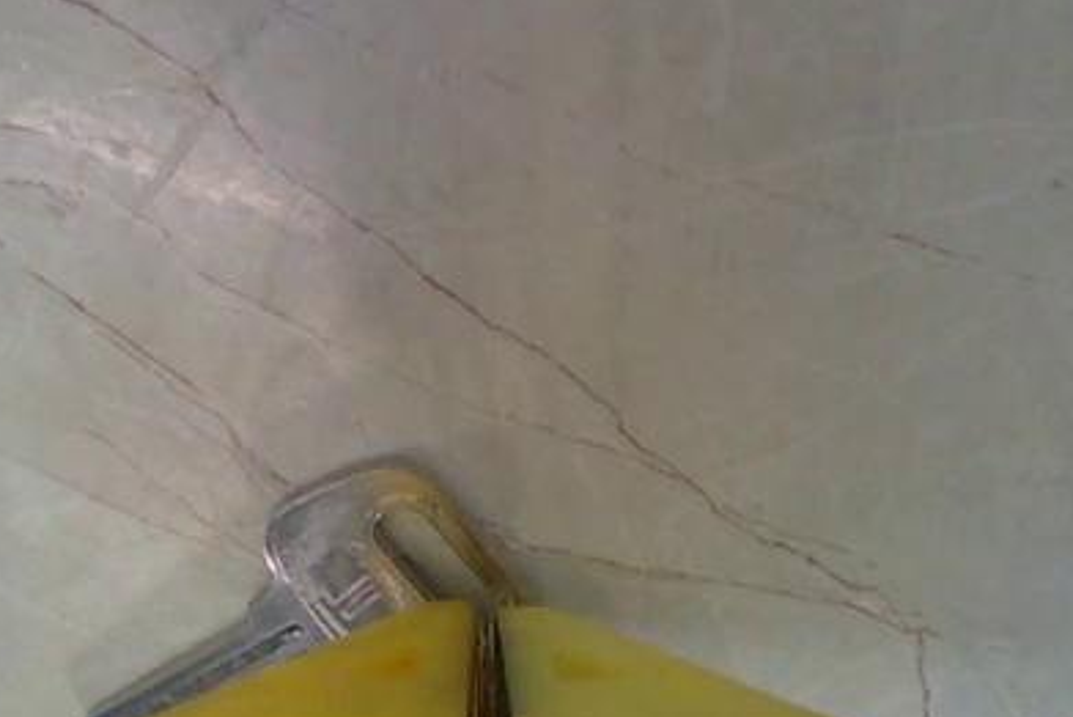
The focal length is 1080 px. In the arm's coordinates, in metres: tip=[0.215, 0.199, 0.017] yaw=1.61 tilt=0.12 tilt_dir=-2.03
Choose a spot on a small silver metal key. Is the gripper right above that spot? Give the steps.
Small silver metal key: at (325, 575)
Spot straight below the gripper: (495, 602)
Offset right in the image ≈ -0.016 m
Offset up in the image ≈ 0.002 m
Image right, in the arm's axes = (cos(yaw), sin(yaw)) = (cos(1.61), sin(1.61)) = (-0.039, 0.999)
Image up, in the arm's axes = (-sin(yaw), cos(yaw)) = (-0.999, -0.039)
Move = offset right · image right + offset up · image up = -0.016 · (-0.039, 0.999) + 0.002 · (-0.999, -0.039) = (-0.001, -0.016) m
Goal = tip + move = (0.215, 0.199) + (-0.001, -0.016) = (0.214, 0.183) m
Distance to move = √((-0.001)² + (-0.016)²) = 0.016 m
Lined up (within 0.02 m)? 0.016 < 0.02, so yes
